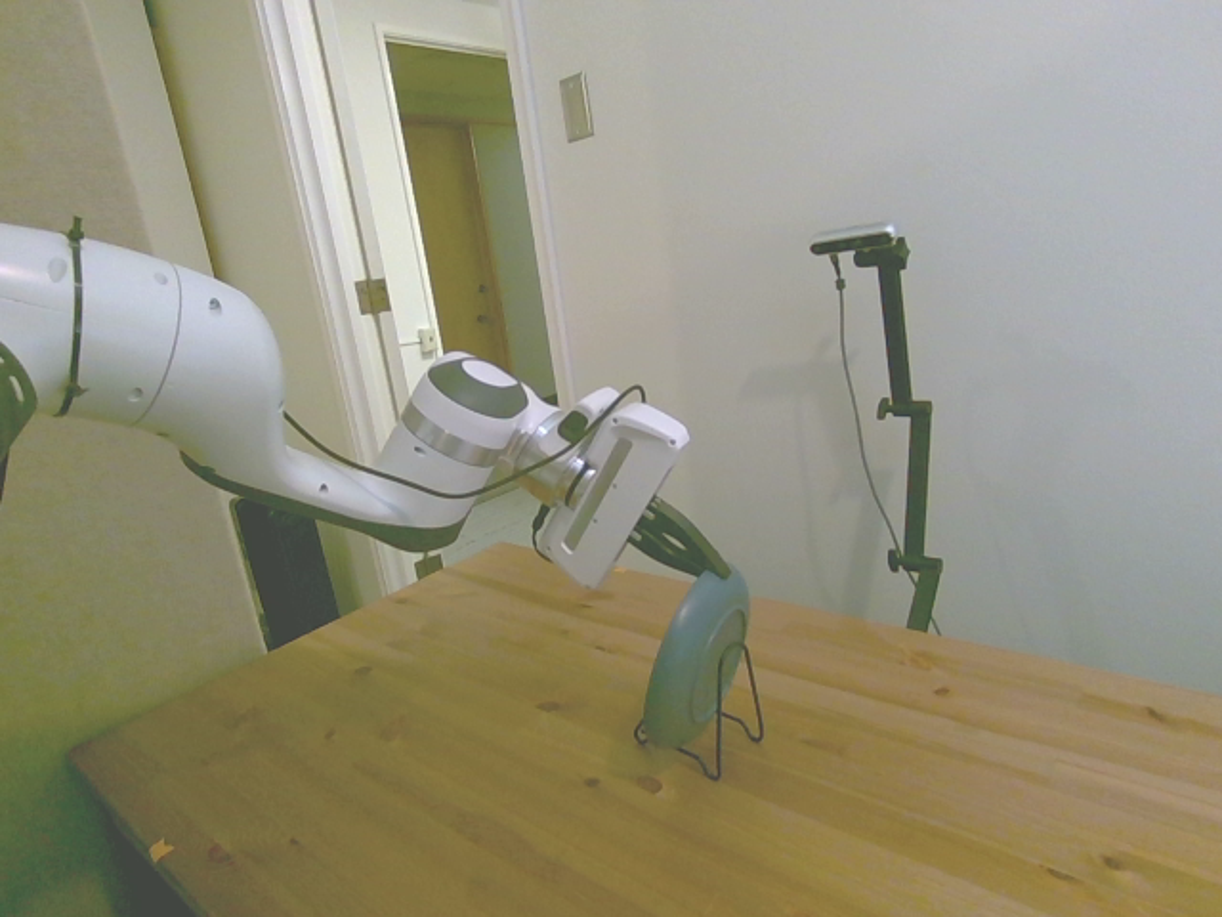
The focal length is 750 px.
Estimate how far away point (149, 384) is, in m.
0.45
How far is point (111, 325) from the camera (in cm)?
42.6
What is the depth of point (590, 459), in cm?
70.7
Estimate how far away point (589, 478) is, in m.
0.72
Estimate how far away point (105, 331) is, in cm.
42.5
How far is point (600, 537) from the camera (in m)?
0.74
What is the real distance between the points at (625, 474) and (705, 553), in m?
0.11
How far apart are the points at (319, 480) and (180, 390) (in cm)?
15.4
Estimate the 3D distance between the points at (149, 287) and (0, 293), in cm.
7.1
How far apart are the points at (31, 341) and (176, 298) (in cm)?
7.8
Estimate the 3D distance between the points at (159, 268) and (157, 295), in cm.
2.4
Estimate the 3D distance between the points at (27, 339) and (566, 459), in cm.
40.9
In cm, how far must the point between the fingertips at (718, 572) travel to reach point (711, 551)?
2.1
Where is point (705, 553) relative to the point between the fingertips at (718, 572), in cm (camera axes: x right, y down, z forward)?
-1.4, -1.9, -0.9
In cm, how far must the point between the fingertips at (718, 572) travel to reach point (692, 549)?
3.6
